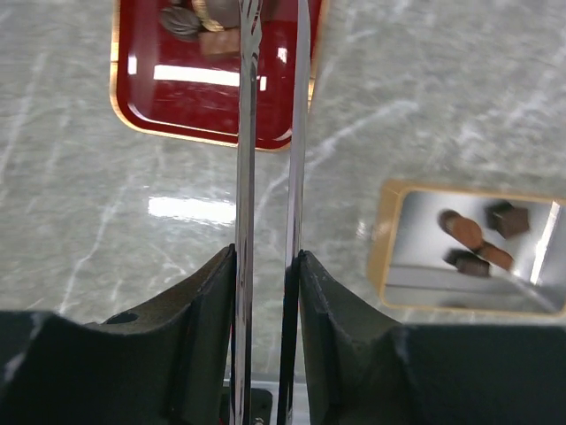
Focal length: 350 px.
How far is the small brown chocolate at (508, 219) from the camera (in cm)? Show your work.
Physical span ≈ 3.5 cm
Edge pixels: (504, 203), (513, 236)
Span in the image = √((513 − 504)² + (236 − 203)²) = 34 px
Depth = focal length × physical span ÷ span in the image = 350 × 3.5 ÷ 34 = 36.0 cm
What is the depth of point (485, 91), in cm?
32.4
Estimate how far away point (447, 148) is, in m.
0.337
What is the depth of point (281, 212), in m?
0.347
